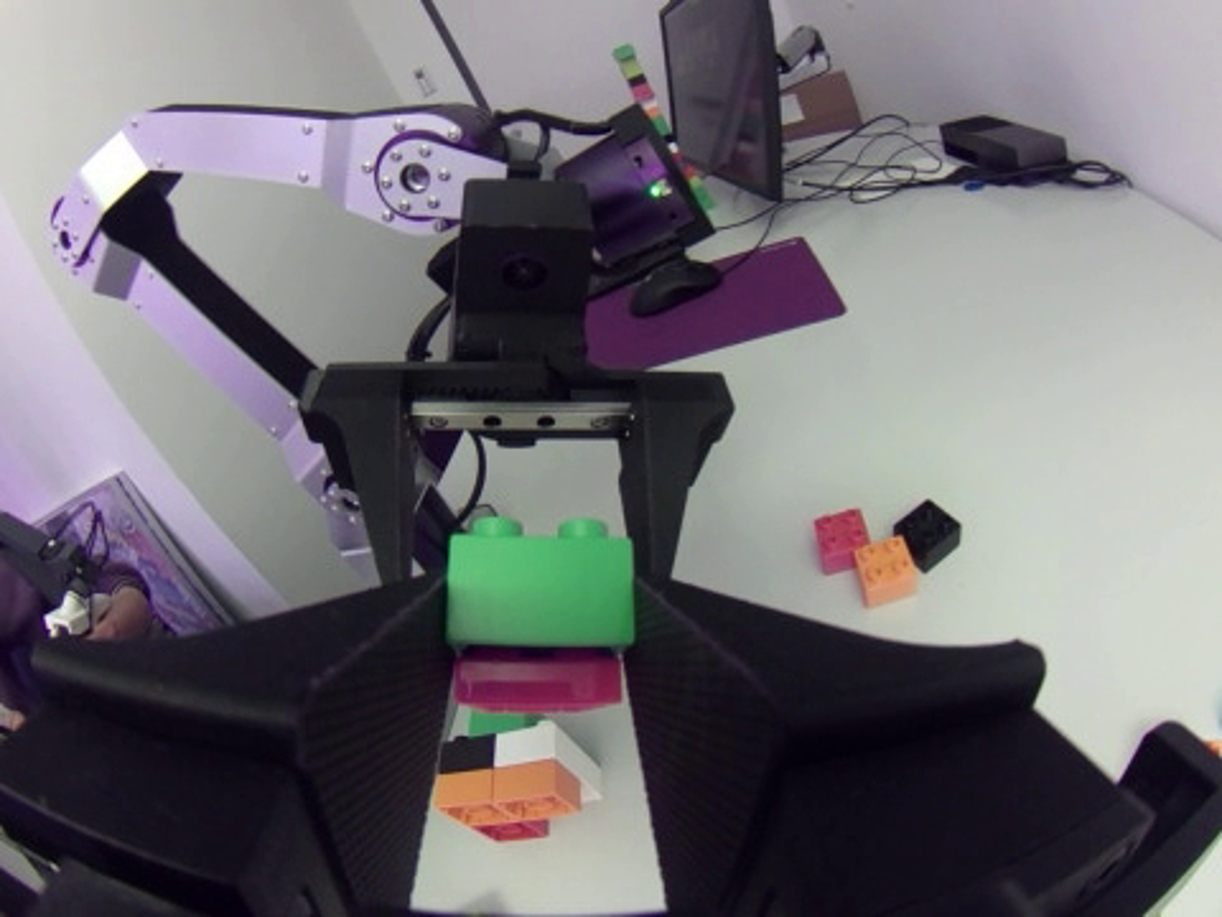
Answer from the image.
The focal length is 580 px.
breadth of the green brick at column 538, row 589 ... 19 mm.
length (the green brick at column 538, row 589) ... 31 mm.
